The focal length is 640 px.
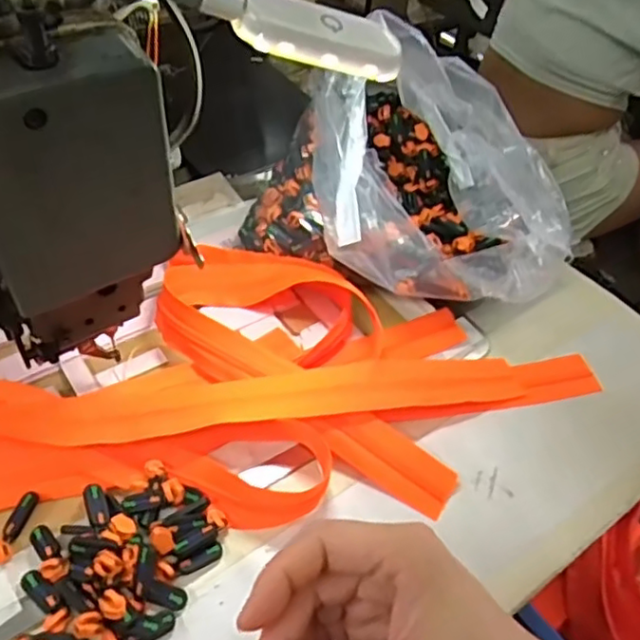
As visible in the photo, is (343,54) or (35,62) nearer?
(35,62)

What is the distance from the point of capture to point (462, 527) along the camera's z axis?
374 millimetres

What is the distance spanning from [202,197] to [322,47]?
0.971ft

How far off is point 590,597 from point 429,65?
0.51 m

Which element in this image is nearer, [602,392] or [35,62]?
[35,62]

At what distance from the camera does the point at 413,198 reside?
50.2 cm

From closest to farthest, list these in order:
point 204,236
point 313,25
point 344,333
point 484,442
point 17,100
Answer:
point 17,100 → point 313,25 → point 484,442 → point 344,333 → point 204,236

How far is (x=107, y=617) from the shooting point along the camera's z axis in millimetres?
309

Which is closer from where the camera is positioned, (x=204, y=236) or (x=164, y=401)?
(x=164, y=401)

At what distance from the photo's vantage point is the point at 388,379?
15.96 inches

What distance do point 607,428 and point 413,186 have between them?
0.23 m

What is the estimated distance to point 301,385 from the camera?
38.9 centimetres

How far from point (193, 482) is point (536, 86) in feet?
2.72

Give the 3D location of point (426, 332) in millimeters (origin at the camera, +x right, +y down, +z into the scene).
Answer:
(78, 9, 464)

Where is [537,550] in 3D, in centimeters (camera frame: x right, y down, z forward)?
(12.6, 13.3, 37.0)

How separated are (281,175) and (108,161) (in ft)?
0.76

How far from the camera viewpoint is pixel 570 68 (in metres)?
0.90

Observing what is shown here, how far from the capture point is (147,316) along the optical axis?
451 millimetres

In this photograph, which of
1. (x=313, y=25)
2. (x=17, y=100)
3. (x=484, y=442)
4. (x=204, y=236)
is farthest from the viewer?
(x=204, y=236)

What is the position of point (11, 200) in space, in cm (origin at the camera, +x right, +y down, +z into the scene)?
(-12.0, -4.6, 24.6)

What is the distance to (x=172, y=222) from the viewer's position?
0.30 metres

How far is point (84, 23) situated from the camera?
0.25m

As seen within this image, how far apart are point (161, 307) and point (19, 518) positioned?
5.88 inches
